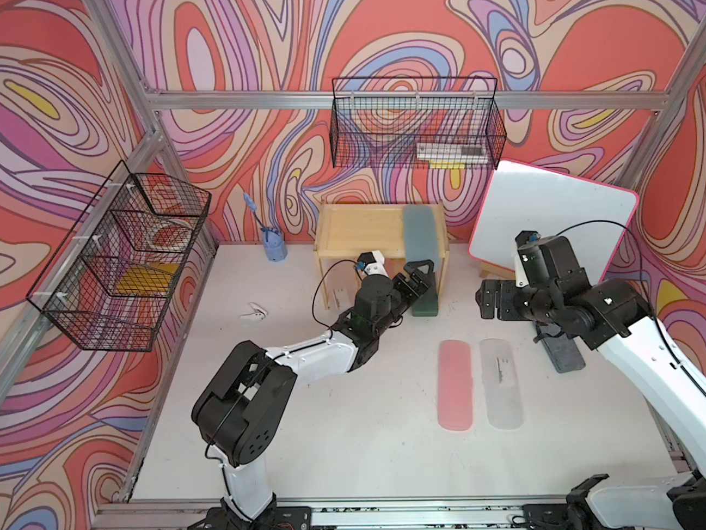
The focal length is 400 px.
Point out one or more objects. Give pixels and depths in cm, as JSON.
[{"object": "clear pencil case top", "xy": [502, 392], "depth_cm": 92.4}, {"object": "yellow item in basket", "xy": [148, 280], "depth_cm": 73.2}, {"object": "blue pen cup", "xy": [275, 241], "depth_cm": 113.0}]
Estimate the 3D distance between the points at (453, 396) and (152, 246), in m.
0.73
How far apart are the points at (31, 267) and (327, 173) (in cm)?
66.7
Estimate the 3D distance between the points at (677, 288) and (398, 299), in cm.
65.1
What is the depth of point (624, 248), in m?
1.11
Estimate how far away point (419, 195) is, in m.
1.15
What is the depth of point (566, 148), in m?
1.04
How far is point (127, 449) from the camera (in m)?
0.86
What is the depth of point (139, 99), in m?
0.89
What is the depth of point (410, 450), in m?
0.85
